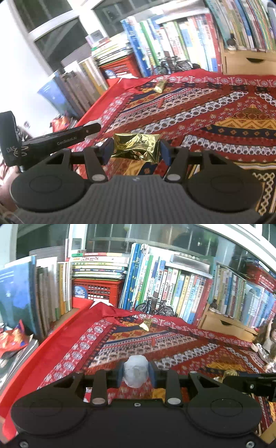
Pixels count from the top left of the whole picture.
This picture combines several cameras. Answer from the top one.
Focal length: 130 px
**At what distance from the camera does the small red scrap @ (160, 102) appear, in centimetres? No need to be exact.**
The small red scrap @ (160, 102) sits about 41 cm away.

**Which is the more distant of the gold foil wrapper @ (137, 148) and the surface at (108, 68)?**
The more distant is the surface at (108, 68).

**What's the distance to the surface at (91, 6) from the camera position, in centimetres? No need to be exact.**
60 cm.

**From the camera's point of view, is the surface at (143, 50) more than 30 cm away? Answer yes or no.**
yes

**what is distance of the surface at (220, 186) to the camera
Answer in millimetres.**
Close to 43 mm.

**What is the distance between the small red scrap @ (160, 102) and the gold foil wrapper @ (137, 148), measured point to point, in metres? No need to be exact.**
Looks like 0.30 m.

